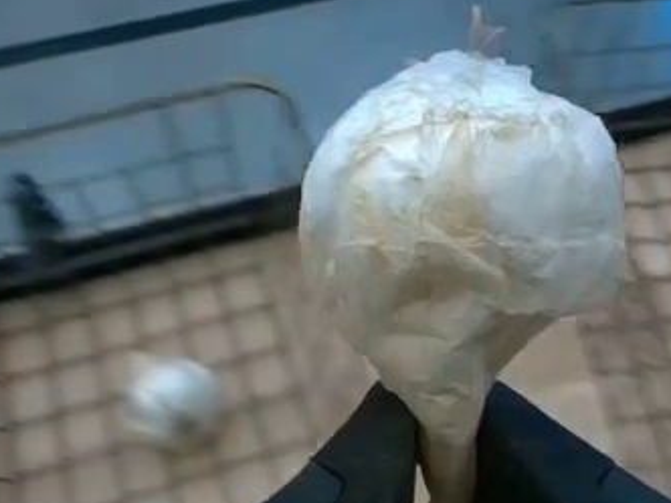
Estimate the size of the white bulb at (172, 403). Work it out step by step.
Physical size ≈ 5.2 cm
Edge pixels: (129, 395), (220, 412)
Size in the image = √((220 - 129)² + (412 - 395)²) = 93 px
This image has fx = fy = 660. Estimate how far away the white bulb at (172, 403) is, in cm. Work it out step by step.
Depth = focal length × physical size / size in the image = 660 × 5.2 / 93 = 36.9 cm
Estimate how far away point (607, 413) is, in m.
0.375
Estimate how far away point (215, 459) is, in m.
0.364
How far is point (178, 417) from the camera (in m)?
0.355
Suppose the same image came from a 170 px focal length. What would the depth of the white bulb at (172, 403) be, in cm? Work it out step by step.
Depth = focal length × physical size / size in the image = 170 × 5.2 / 93 = 9.5 cm
